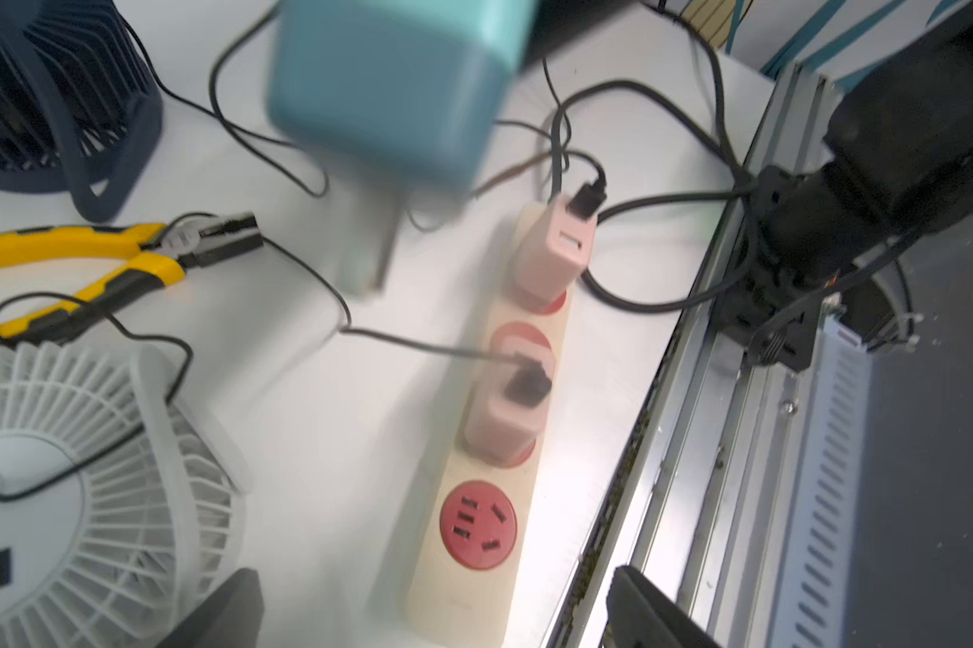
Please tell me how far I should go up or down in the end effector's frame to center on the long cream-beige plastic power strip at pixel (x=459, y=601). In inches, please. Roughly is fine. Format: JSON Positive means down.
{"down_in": 3}

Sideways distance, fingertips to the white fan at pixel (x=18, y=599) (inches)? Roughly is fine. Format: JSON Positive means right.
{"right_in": -5}

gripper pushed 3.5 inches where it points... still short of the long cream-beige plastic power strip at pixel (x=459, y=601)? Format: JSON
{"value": false}

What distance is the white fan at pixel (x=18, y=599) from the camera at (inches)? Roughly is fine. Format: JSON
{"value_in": 5}

